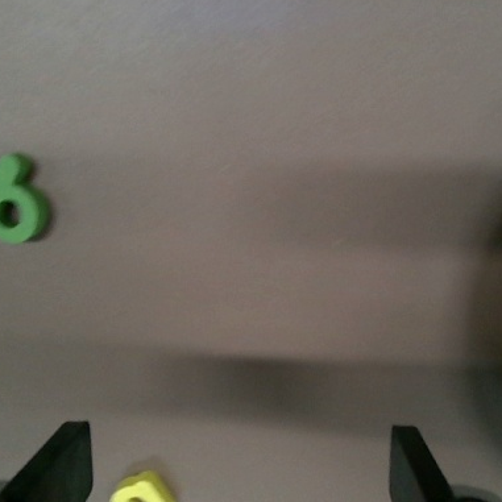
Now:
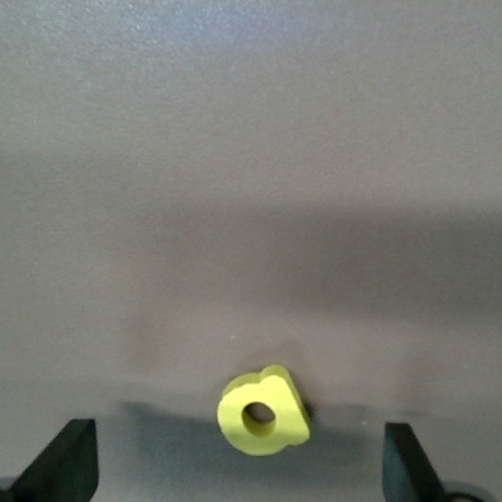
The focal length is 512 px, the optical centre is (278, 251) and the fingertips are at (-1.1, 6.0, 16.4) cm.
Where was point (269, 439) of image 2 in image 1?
out of view
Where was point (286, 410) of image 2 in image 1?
out of view
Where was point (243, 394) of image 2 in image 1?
[126, 492]
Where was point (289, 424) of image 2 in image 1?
out of view
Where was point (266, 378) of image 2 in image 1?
[141, 482]
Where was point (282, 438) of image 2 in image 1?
out of view
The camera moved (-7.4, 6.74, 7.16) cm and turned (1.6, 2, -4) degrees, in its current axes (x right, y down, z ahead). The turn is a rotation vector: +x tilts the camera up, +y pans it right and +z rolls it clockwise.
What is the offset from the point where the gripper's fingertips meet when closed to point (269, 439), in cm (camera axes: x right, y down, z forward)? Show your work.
In image 1: out of view, so can't triangulate
Depth by eye ~ 15.4 cm
Right of the camera = (x - centre x) * depth / focal length = (269 - 278) * 15.4 / 512 = -0.3 cm
Down from the camera = (y - centre y) * depth / focal length = (439 - 251) * 15.4 / 512 = 5.7 cm
From the fingertips = (right, down, depth) - fingertips = (-0.3, 5.7, 15.4) - (-1.1, 6.0, 16.4) = (0.8, -0.3, -1.0) cm
Is that point where the fingertips would close? yes
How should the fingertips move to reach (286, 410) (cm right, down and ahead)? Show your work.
In image 1: out of view, so can't triangulate
Depth by eye ~ 15.1 cm
Right of the camera = (x - centre x) * depth / focal length = (286 - 278) * 15.1 / 512 = 0.2 cm
Down from the camera = (y - centre y) * depth / focal length = (410 - 251) * 15.1 / 512 = 4.7 cm
From the fingertips = (right, down, depth) - fingertips = (0.2, 4.7, 15.1) - (-1.1, 6.0, 16.4) = (1.3, -1.3, -1.3) cm
Is that point where the fingertips would close? maybe
